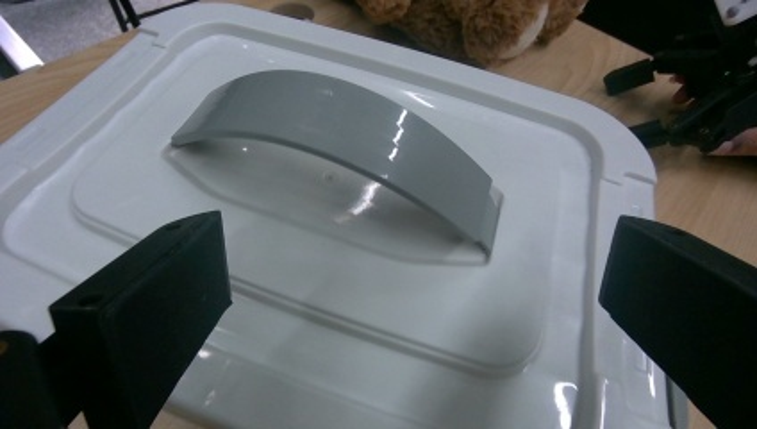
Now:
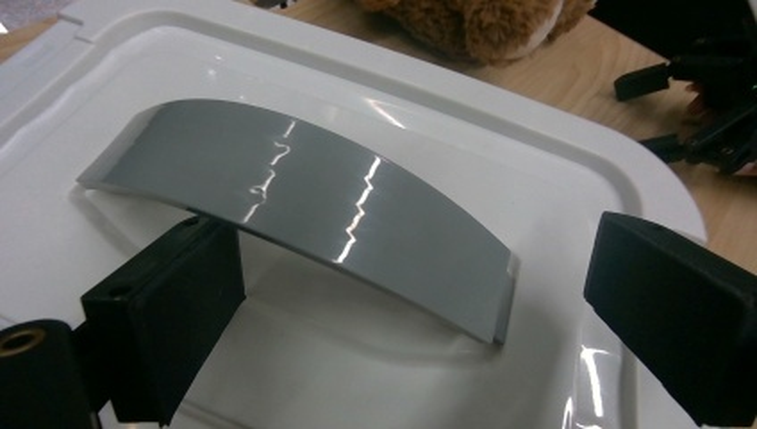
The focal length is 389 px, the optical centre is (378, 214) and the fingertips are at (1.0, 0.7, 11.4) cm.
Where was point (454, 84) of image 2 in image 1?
[451, 70]
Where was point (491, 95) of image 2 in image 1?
[481, 77]
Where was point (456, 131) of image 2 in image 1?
[453, 107]
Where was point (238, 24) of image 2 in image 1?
[275, 30]
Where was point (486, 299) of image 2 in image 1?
[476, 214]
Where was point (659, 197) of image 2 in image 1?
[619, 151]
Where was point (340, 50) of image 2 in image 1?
[357, 47]
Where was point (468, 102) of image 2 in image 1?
[462, 84]
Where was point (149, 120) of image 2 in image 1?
[224, 91]
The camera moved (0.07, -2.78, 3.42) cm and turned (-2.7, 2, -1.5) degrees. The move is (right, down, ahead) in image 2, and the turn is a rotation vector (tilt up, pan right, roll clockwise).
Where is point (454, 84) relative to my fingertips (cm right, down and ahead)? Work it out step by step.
Match in image 1: (451, 70)
Lens distortion: small
Corrected for the turn = (451, 70) rotated by (2.7, -2, 1.5) degrees = (442, 52)
Disparity in y = 52 − 84 = -32 px
Pixels from centre = 52 − 214 = -162 px
Depth = (focal length × move down − pixels from centre × move ahead) / disparity = (389 × (-2.78) − (-162) × 3.42) / (-32) = (-1081.42 − (-554.04)) / (-32) = -527.38 / (-32) = 16.5 cm
Right of the camera = (x − centre x) × depth / focal length = (454 − 378) × 16.5 / 389 = 3.2 cm
Down from the camera = (y − centre y) × depth / focal length = (84 − 214) × 16.5 / 389 = -5.5 cm
Offset = (right, down, depth) − fingertips = (3.2, -5.5, 16.5) − (1.0, 0.7, 11.4) = (2.2, -6.2, 5.1) cm
Between the fingers? no
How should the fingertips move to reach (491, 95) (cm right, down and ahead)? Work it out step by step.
Match in image 1: (481, 77)
Lens distortion: small
Corrected for the turn = (481, 77) rotated by (2.7, -2, 1.5) degrees = (472, 60)
Disparity in y = 60 − 95 = -35 px
Pixels from centre = 60 − 214 = -154 px
Depth = (focal length × move down − pixels from centre × move ahead) / disparity = (389 × (-2.78) − (-154) × 3.42) / (-35) = (-1081.42 − (-526.68)) / (-35) = -554.74 / (-35) = 15.8 cm
Right of the camera = (x − centre x) × depth / focal length = (491 − 378) × 15.8 / 389 = 4.6 cm
Down from the camera = (y − centre y) × depth / focal length = (95 − 214) × 15.8 / 389 = -4.8 cm
Offset = (right, down, depth) − fingertips = (4.6, -4.8, 15.8) − (1.0, 0.7, 11.4) = (3.6, -5.5, 4.4) cm
Between the fingers? no
